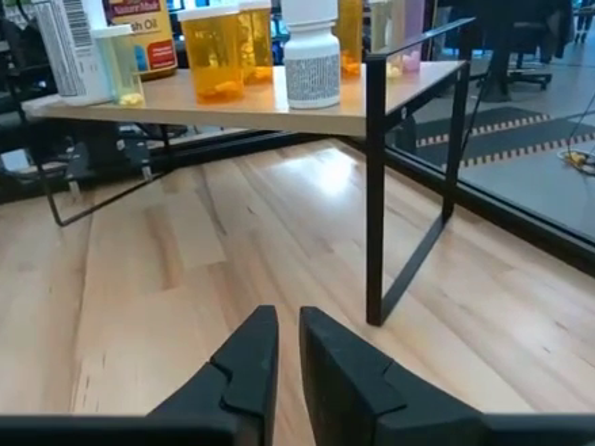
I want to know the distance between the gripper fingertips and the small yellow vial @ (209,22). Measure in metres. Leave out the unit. 0.28
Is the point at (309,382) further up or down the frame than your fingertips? down
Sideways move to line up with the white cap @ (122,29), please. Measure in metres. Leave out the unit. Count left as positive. +0.12
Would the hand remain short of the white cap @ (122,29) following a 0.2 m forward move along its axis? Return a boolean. true
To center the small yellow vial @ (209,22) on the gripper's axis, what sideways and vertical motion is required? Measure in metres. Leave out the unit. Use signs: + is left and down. +0.04, -0.09
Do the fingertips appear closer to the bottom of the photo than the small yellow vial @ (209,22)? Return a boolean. true
